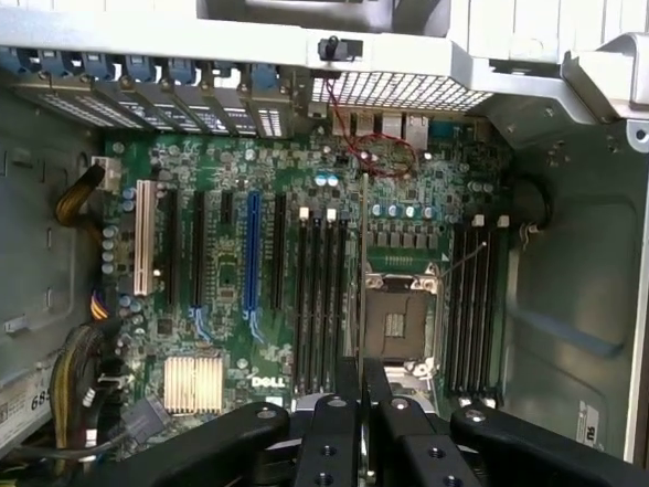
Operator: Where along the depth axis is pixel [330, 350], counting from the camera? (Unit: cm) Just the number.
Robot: 34.7
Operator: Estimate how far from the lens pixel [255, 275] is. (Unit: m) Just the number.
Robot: 0.334
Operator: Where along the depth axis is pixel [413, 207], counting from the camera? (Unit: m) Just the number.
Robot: 0.348
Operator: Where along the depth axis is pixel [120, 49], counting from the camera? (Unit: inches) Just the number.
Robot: 7.2
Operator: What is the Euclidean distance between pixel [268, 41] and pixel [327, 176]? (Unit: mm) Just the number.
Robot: 160
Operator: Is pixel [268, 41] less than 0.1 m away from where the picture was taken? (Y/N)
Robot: N
